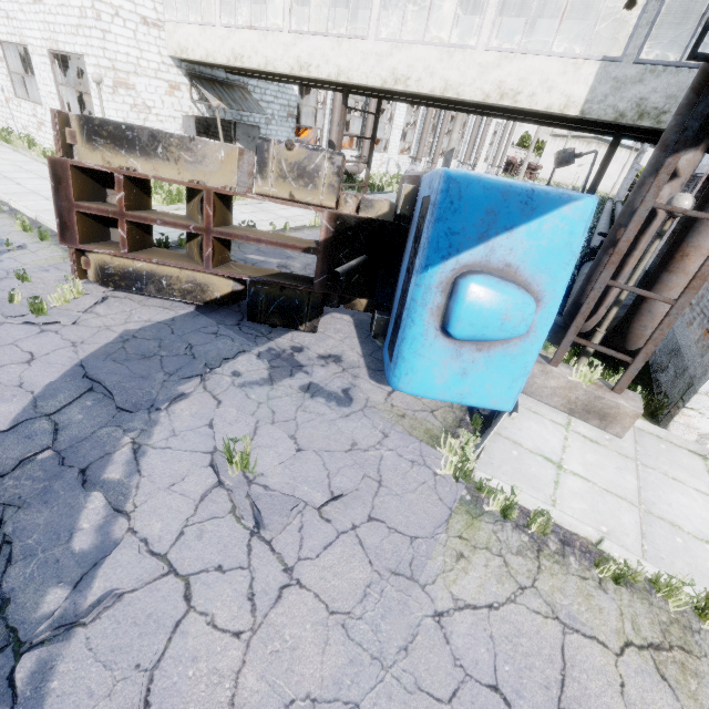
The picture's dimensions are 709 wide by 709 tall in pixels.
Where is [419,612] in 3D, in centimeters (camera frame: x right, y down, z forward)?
(58, 231, 318)

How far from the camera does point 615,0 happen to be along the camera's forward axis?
373 inches

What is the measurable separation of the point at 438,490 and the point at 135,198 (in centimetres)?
682

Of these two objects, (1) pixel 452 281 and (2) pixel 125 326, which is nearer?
(1) pixel 452 281

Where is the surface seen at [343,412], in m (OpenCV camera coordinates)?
(-0.15, 0.85, 5.18)

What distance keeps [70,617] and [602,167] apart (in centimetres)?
1223

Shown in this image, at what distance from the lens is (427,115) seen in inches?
1222

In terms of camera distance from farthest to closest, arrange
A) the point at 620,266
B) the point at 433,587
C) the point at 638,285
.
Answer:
the point at 638,285, the point at 620,266, the point at 433,587

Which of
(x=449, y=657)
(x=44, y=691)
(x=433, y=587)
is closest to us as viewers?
(x=44, y=691)

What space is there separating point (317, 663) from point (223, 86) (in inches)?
808

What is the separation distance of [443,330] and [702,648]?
3890 mm

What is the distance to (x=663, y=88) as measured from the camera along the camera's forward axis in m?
7.28

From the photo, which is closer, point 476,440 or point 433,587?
point 433,587

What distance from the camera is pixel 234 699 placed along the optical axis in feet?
8.27

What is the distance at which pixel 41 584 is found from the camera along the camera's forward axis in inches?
113

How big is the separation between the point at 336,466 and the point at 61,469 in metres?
2.89

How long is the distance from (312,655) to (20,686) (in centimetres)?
196

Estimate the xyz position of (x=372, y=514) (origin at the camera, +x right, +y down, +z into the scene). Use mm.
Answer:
(201, 1762, 3902)

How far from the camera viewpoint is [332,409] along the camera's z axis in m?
5.20

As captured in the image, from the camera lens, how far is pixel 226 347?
5945mm

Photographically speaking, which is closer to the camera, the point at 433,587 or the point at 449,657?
the point at 449,657

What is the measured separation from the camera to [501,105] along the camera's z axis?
30.0 ft

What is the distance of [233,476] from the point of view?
3.95 m
